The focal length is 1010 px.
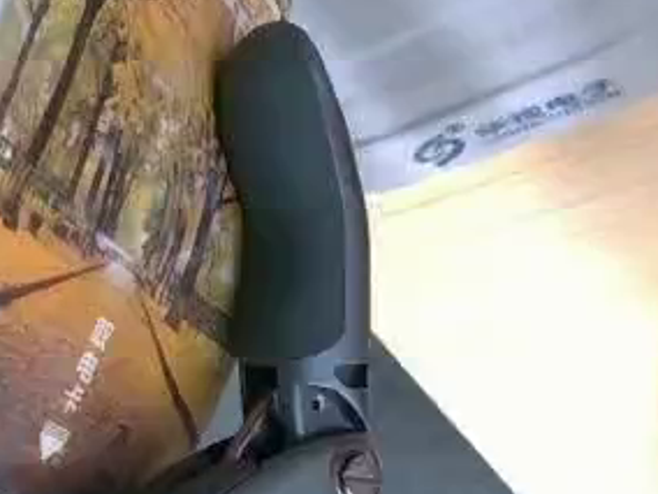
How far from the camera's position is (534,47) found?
0.16 m

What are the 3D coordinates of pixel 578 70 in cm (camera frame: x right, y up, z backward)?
(4.0, 2.8, -16.6)

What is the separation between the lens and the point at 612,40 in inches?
6.34

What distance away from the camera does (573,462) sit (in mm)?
330

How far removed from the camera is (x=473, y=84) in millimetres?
169

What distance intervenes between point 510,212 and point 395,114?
0.07m

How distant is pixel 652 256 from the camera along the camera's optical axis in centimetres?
24.9

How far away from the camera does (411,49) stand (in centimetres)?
16.2

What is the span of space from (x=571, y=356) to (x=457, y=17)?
0.491 ft

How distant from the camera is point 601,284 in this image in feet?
0.85

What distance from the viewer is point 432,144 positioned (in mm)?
180

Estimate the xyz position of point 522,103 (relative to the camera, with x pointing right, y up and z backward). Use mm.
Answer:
(32, 24, -172)

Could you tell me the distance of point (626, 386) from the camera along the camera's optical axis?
295 mm

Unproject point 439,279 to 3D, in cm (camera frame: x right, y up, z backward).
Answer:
(2.7, -0.8, -25.7)
